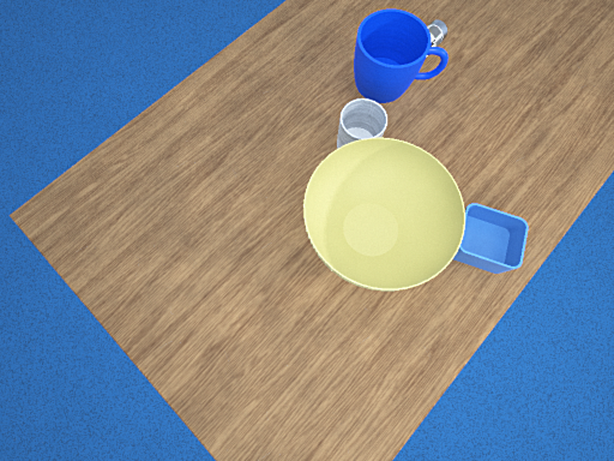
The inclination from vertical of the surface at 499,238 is 90°.
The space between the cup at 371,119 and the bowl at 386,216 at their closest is 10 mm.
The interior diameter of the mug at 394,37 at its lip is 90 mm.
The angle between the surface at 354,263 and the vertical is 52°.
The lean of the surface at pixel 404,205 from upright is 54°.
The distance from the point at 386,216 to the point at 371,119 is 139 mm.
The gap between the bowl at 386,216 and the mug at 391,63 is 104 mm.
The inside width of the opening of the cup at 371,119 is 57 mm.
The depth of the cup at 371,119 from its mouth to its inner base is 61 mm.
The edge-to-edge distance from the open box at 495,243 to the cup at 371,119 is 141 mm.
